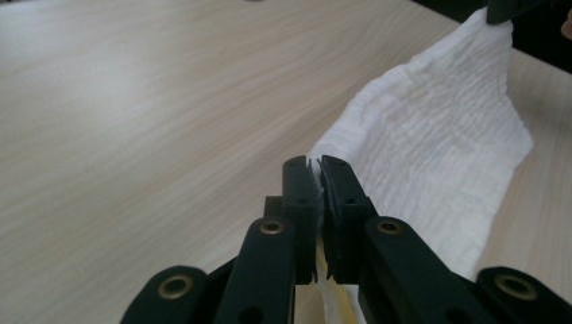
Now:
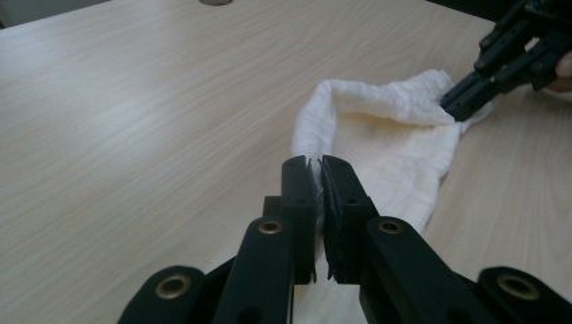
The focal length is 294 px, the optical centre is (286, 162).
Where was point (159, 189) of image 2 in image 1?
[205, 192]
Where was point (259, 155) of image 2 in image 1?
hidden
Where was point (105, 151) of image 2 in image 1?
[147, 146]
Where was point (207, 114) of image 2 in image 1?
[247, 116]
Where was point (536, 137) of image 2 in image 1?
[560, 172]
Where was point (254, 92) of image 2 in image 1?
[293, 98]
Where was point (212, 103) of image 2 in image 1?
[252, 105]
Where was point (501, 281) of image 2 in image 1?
on the gripper
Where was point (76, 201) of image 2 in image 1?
[120, 197]
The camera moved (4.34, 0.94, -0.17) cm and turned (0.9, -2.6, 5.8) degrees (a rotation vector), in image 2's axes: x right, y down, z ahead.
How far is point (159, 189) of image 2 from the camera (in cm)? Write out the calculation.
Match in image 1: (205, 192)
Lens distortion: small
Without the rotation = (205, 192) rotated by (-0.9, 2.6, -5.8) degrees = (223, 204)
Parallax in x = 223 - 159 = 64 px
Pixels from centre = 223 - 286 = -63 px
Depth = (focal length * move right - pixels from centre * move ahead) / parallax = (294 * 4.34 - (-63) * (-0.17)) / 64 = (1275.96 - 10.71) / 64 = 1265.25 / 64 = 19.8 cm
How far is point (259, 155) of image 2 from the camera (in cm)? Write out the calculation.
Match in image 1: hidden, so can't triangulate
Depth ~ 22.6 cm
